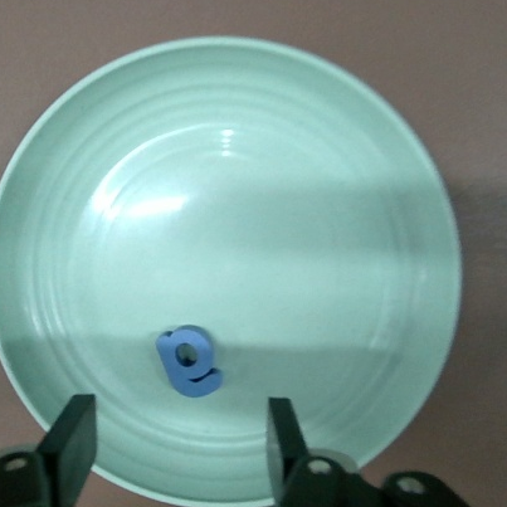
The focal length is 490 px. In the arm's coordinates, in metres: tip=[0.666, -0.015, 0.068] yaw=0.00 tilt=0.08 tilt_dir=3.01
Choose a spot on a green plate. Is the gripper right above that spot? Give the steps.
Green plate: at (223, 185)
Spot straight below the gripper: (199, 377)
Gap right in the picture ≈ 0.012 m
Gap up in the picture ≈ 0.086 m
Picture right, in the arm's axes = (cos(yaw), sin(yaw)) = (cos(0.00), sin(0.00)) = (1.000, 0.000)
Picture up, in the arm's axes = (-sin(yaw), cos(yaw)) = (0.000, 1.000)
Move = gap right · picture right + gap up · picture up = 0.012 · (1.000, 0.000) + 0.086 · (0.000, 1.000) = (0.012, 0.086) m
Goal = tip + move = (0.666, -0.015) + (0.012, 0.086) = (0.678, 0.071) m
Length of the move = √(0.012² + 0.086²) = 0.087 m
Lined up (within 0.02 m)? 0.087 ≥ 0.02, so no
